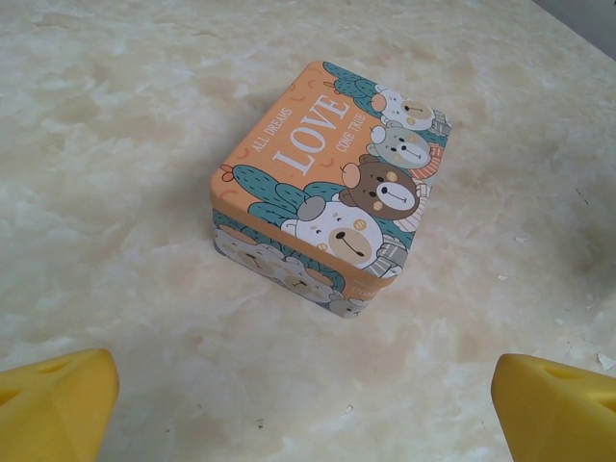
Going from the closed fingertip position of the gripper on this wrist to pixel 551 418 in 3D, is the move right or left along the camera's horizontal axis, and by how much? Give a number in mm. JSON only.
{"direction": "right", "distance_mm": 49}

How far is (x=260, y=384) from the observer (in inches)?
9.56

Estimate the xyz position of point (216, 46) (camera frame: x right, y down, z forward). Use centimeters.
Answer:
(-9.7, -21.2, 42.6)

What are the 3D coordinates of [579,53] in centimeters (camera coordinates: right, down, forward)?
(43.5, -28.3, 58.6)

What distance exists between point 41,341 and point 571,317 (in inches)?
15.58

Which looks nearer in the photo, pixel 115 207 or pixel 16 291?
pixel 16 291

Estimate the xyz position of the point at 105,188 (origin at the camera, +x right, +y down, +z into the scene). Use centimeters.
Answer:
(-15.7, -3.7, 30.0)

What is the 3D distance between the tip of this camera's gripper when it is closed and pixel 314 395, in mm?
167

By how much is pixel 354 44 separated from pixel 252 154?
0.314m

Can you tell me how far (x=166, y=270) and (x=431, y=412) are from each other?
207 millimetres

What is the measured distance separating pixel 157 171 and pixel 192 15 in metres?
0.248

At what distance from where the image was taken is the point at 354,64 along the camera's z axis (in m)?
0.454

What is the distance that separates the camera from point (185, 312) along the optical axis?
0.849ft

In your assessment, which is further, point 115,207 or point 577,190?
point 577,190

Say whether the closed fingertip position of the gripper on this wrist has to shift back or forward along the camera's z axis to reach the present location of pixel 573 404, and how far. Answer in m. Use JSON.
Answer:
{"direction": "back", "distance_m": 0.026}

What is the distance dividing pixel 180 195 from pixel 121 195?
45mm

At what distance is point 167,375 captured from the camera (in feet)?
0.773

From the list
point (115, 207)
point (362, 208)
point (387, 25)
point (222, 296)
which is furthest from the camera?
point (387, 25)

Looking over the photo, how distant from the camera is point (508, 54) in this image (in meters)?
0.542

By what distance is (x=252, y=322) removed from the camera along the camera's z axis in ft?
0.864

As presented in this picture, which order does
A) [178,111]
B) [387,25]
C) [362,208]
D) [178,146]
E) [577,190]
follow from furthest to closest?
[387,25]
[577,190]
[178,111]
[178,146]
[362,208]

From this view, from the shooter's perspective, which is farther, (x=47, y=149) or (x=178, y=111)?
(x=178, y=111)

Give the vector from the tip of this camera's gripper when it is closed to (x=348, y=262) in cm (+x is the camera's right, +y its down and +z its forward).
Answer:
(2.6, -1.8, 12.4)

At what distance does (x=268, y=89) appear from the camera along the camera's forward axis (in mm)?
402

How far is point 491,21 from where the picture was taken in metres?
0.589

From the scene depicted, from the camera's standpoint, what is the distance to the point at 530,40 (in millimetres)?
578

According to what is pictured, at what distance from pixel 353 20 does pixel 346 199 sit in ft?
1.255
